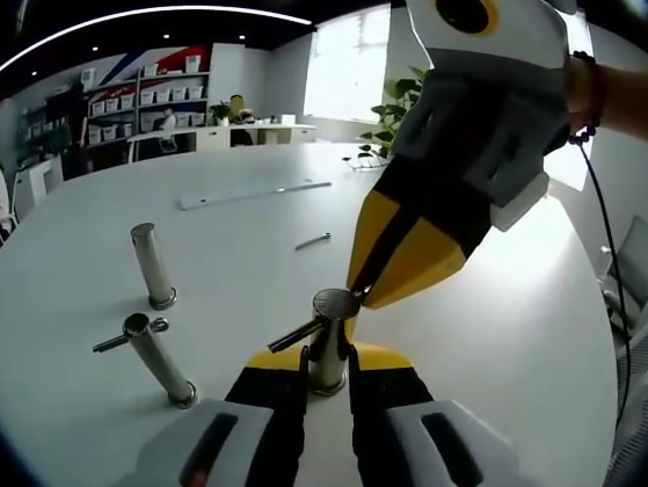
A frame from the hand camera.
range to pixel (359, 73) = 2809 millimeters.
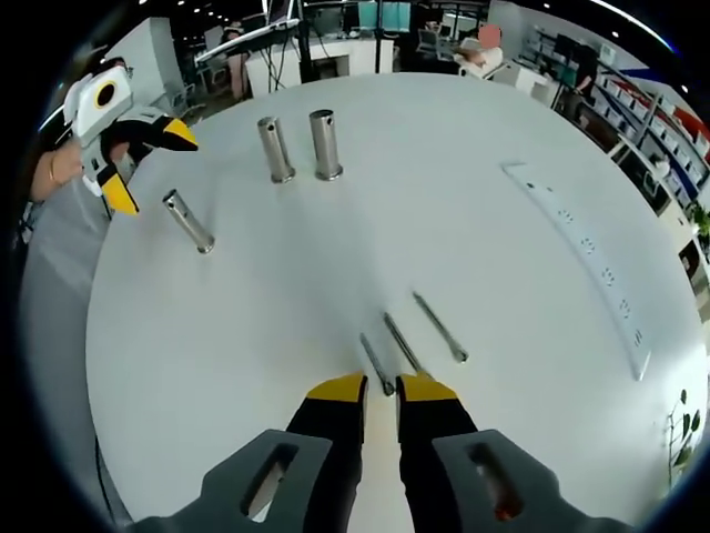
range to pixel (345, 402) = 81 millimeters.
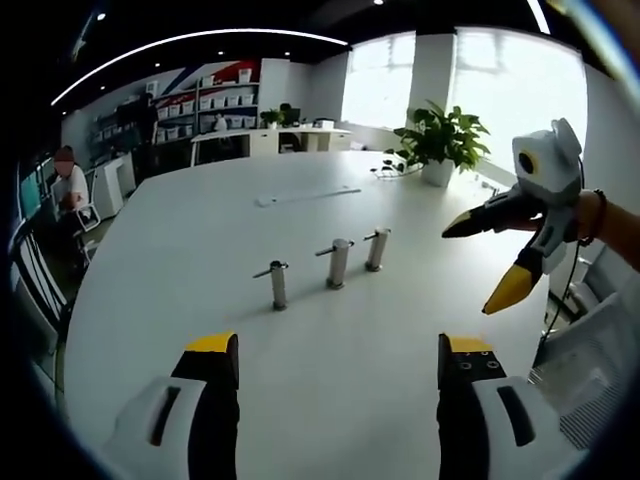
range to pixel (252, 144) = 2434 millimeters.
